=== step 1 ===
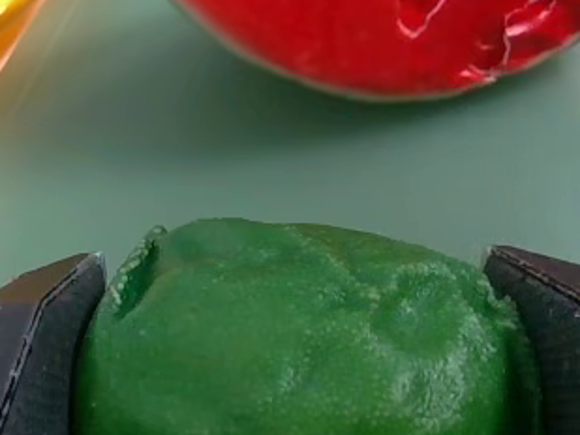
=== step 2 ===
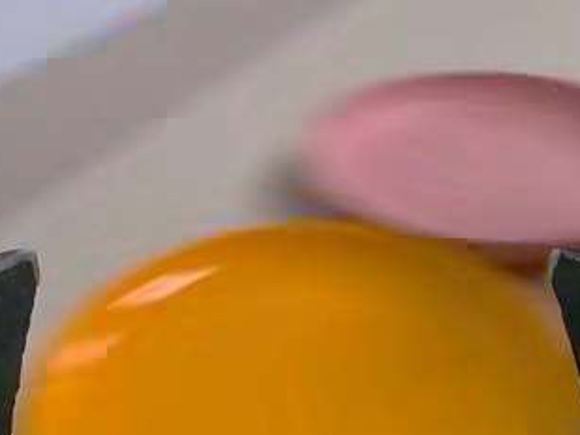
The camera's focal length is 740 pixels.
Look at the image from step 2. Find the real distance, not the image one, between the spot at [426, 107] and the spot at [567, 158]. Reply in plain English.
About 95 mm.
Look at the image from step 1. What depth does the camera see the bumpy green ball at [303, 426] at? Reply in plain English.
It's 72 mm away.
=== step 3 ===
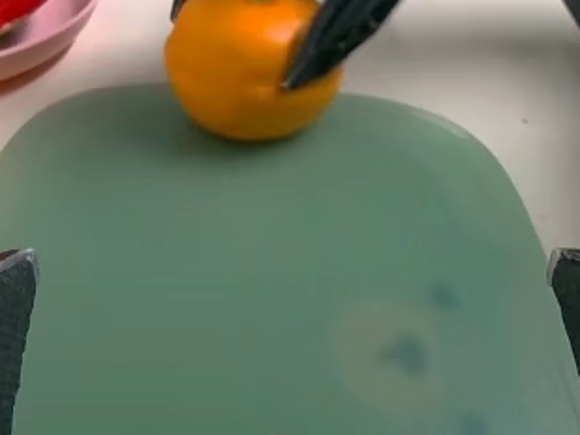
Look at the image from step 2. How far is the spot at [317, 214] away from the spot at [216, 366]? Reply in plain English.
I get 122 mm.
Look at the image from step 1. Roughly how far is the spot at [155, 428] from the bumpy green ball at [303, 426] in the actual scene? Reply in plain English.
About 15 mm, straight-line.
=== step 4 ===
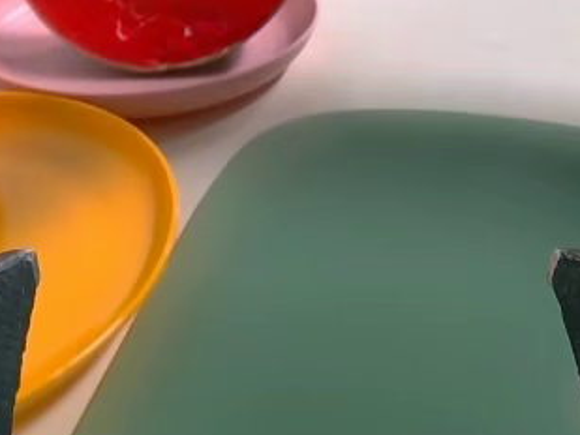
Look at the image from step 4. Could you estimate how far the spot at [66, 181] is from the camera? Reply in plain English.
298 mm from the camera.
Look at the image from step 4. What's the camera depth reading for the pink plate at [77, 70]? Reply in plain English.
Looks like 377 mm.
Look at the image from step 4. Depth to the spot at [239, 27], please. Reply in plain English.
Close to 370 mm.
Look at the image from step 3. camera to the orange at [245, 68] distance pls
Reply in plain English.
Around 274 mm.
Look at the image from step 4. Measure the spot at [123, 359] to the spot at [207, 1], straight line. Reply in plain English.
Somewhere around 206 mm.
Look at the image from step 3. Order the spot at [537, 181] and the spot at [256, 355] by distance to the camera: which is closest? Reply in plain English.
Pretty sure it's the spot at [256, 355].
